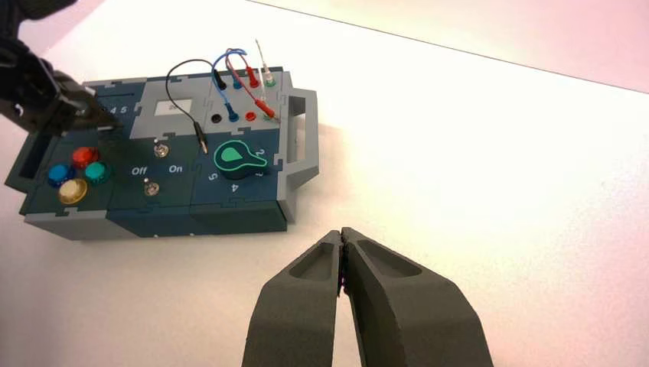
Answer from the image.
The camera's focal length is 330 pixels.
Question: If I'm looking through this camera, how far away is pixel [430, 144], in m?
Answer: Depth: 0.481 meters.

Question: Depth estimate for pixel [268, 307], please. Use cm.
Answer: Around 7.3 centimeters.

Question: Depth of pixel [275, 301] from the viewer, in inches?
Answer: That's 3.0 inches.

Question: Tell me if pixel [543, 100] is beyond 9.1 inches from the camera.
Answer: Yes.

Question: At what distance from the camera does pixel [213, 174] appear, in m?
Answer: Estimated at 0.385 meters.

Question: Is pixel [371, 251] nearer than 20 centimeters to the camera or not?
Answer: Yes.

